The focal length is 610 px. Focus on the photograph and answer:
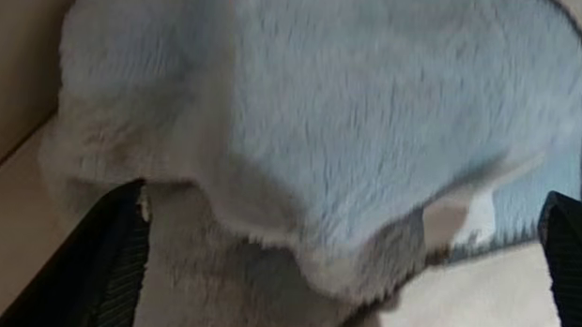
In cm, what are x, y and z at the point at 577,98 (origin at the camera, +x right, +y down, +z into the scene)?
(6.9, -1.5, 14.8)

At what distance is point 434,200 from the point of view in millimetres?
147

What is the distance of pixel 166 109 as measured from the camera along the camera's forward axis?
0.142 m

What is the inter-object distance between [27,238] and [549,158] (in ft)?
0.483

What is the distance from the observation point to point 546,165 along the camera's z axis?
0.157m

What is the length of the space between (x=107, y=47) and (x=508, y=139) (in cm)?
9.1

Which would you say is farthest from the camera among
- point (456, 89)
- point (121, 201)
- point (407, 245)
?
point (407, 245)

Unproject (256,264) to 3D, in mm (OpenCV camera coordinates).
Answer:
(-10, 28, 168)

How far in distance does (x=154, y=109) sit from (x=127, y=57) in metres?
0.013

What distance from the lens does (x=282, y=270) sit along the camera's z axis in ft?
0.557

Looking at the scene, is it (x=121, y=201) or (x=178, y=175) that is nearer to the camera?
(x=121, y=201)

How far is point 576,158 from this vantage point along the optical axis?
0.522ft

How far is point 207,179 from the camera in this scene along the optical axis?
0.132 meters

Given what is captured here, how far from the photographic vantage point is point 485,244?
164mm

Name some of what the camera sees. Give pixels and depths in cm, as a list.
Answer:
- cloth (326, 98): 12.5 cm

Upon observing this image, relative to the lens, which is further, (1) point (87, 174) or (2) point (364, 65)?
(1) point (87, 174)

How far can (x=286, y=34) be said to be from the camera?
126 millimetres

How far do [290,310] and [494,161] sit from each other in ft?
0.226
